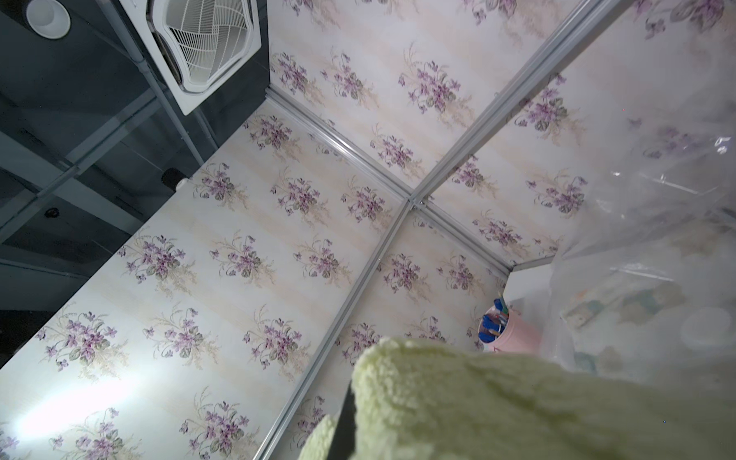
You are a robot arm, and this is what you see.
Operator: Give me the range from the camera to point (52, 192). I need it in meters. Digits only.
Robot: 1.833
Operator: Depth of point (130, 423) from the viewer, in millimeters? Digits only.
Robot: 587
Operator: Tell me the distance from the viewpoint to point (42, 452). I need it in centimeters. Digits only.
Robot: 53.7
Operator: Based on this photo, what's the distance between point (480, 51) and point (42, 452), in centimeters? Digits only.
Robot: 110.8
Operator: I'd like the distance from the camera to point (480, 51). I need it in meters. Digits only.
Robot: 0.503
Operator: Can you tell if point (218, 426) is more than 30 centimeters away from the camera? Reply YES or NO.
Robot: YES
